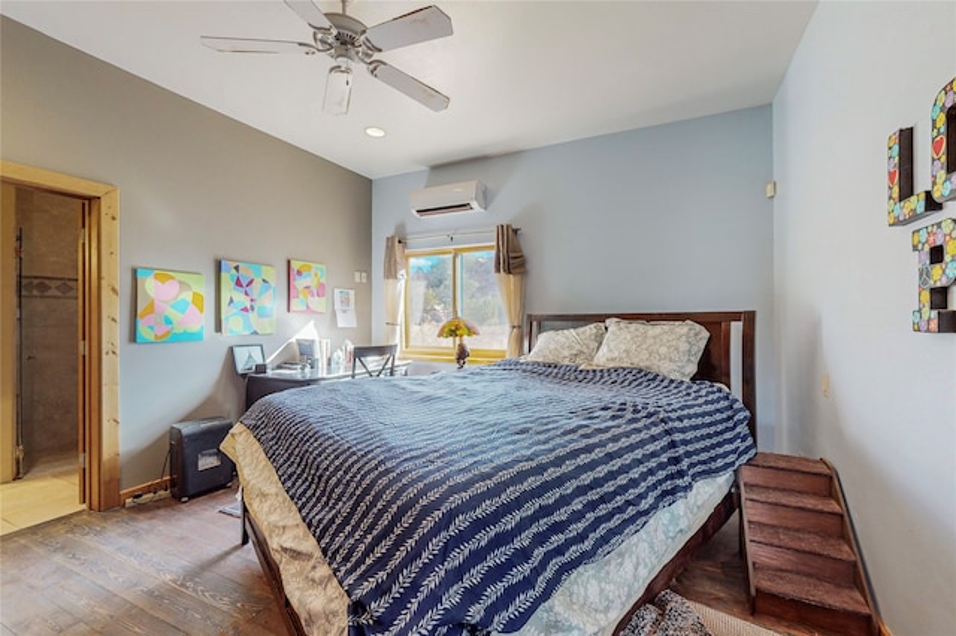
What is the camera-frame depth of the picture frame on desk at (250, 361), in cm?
345.5
